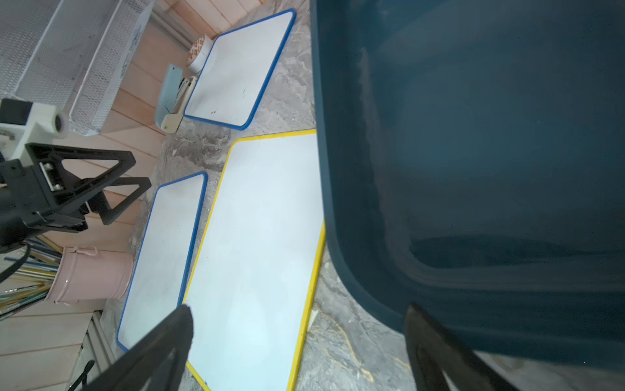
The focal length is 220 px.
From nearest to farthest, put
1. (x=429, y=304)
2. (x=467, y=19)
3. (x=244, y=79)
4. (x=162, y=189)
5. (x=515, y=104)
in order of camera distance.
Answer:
(x=429, y=304)
(x=515, y=104)
(x=467, y=19)
(x=244, y=79)
(x=162, y=189)

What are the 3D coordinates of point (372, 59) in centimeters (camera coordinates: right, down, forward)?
(8.3, -14.3, 25.1)

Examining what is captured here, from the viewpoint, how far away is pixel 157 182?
1.817 ft

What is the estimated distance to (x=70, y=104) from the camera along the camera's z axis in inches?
17.15

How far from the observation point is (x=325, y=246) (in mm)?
220

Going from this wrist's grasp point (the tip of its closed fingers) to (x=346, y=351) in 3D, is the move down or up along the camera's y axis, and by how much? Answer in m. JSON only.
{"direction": "down", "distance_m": 0.071}

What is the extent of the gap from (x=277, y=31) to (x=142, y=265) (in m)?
0.514

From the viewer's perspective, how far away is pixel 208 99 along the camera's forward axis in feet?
1.653

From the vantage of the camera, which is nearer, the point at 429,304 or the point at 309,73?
the point at 429,304

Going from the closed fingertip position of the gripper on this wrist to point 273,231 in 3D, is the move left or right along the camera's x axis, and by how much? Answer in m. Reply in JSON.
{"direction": "left", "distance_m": 0.033}

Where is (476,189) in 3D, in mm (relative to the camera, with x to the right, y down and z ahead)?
(129, -2, 158)

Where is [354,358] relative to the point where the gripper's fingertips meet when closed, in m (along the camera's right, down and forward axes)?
(0.043, 0.073, 0.079)

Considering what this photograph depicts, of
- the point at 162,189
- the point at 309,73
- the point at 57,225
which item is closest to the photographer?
the point at 57,225

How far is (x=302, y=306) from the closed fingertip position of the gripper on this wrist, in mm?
130

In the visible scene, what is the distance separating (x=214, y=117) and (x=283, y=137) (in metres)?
0.231

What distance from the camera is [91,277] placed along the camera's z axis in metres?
0.430

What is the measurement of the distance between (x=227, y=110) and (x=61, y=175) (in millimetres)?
274

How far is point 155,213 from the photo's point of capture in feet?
1.626

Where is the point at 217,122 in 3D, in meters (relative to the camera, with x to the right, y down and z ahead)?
(-0.165, -0.131, 0.439)

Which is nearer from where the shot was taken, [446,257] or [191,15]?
[446,257]

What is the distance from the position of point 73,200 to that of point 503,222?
352mm

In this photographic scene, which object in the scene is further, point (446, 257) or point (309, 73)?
point (309, 73)

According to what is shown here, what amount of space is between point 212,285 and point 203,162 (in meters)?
0.231

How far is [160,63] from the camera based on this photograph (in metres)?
0.586

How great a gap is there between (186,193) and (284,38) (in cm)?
32.5

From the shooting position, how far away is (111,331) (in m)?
0.454

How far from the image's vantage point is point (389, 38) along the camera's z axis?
0.803ft
